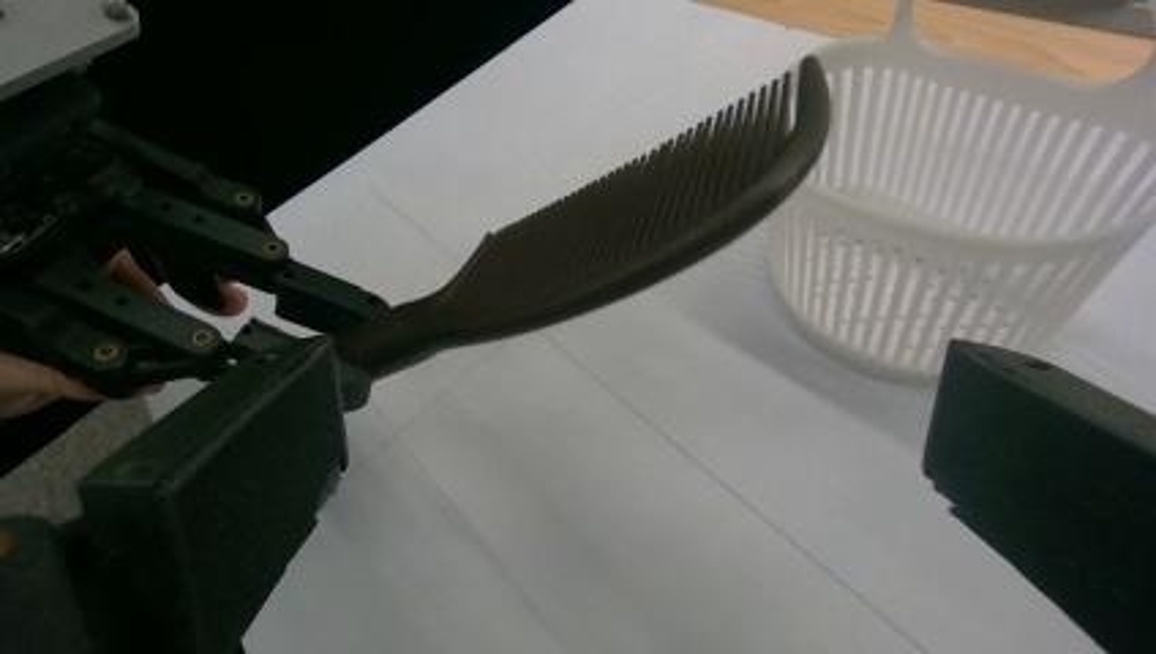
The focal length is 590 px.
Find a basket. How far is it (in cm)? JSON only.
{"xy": [969, 211], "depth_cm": 27.4}
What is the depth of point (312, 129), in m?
1.133
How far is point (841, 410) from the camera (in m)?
0.258
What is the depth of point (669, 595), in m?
0.232
